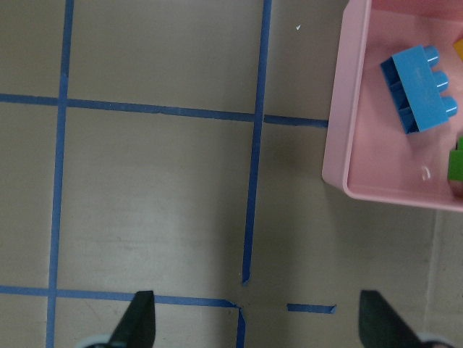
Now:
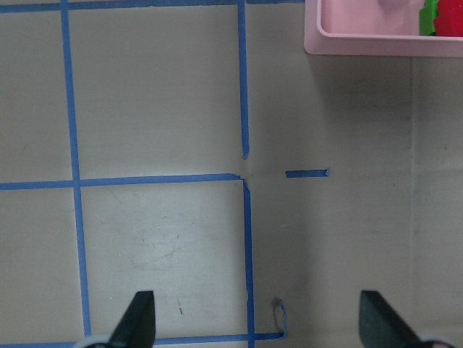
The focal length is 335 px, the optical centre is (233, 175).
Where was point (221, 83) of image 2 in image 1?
[226, 201]
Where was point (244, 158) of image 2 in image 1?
[242, 285]
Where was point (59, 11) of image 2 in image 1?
[56, 107]
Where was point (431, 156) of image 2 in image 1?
[446, 303]
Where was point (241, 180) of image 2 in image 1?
[236, 309]
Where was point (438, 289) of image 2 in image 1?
out of view
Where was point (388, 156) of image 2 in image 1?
[400, 300]
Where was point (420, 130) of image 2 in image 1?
[438, 275]
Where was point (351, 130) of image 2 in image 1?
[364, 267]
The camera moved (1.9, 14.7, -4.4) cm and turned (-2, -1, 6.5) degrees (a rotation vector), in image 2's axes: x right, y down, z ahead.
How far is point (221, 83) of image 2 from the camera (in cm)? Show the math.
Same point in image 1: (226, 201)
Lens distortion: small
Corrected for the turn = (226, 201) rotated by (2, 1, -6.5) degrees = (234, 190)
Disparity in y = 190 - 83 = 107 px
Pixels from centre = 190 - 175 = 15 px
Depth = (focal length × move down - pixels from centre × move ahead) / disparity = (335 × 14.7 - 15 × (-4.4)) / 107 = (4924.5 - (-66)) / 107 = 4990.5 / 107 = 46.6 cm
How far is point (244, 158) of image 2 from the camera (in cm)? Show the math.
Same point in image 1: (242, 285)
Lens distortion: small
Corrected for the turn = (242, 285) rotated by (2, 1, -6.5) degrees = (259, 270)
Disparity in y = 270 - 158 = 112 px
Pixels from centre = 270 - 175 = 95 px
Depth = (focal length × move down - pixels from centre × move ahead) / disparity = (335 × 14.7 - 95 × (-4.4)) / 112 = (4924.5 - (-418)) / 112 = 5342.5 / 112 = 47.7 cm
